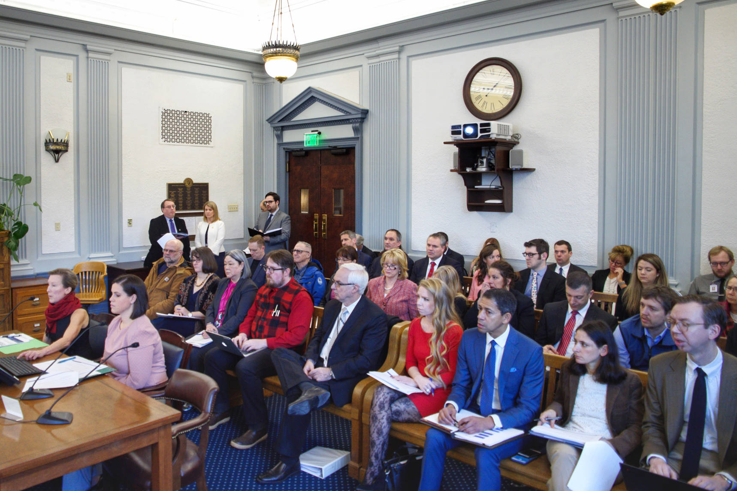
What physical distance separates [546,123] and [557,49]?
75 centimetres

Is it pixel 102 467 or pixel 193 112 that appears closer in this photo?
pixel 102 467

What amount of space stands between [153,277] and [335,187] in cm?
330

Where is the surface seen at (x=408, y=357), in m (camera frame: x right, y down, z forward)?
(0.25, 0.70, 3.73)

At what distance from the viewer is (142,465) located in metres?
2.78

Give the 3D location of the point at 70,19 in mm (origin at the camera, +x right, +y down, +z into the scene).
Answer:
(-3578, -2719, 7195)

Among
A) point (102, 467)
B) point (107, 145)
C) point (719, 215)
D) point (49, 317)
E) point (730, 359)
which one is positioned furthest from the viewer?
point (107, 145)

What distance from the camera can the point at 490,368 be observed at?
10.6ft

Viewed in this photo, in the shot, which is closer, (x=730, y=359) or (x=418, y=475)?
(x=730, y=359)

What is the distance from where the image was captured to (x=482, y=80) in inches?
267

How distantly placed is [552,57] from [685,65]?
130 cm

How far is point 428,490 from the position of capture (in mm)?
3023

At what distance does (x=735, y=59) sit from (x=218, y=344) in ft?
16.1

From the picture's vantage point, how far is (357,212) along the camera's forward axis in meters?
8.17

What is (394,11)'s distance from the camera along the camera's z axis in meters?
7.59

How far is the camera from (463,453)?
311 cm

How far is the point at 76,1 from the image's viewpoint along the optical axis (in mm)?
7397

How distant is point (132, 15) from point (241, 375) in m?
5.87

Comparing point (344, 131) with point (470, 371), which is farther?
point (344, 131)

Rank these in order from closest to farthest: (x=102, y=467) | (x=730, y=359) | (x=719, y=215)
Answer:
(x=730, y=359) → (x=102, y=467) → (x=719, y=215)

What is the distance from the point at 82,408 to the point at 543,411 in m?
2.39

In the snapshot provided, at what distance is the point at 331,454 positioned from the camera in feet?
12.7

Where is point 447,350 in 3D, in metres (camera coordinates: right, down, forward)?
(0.47, 0.63, 3.56)
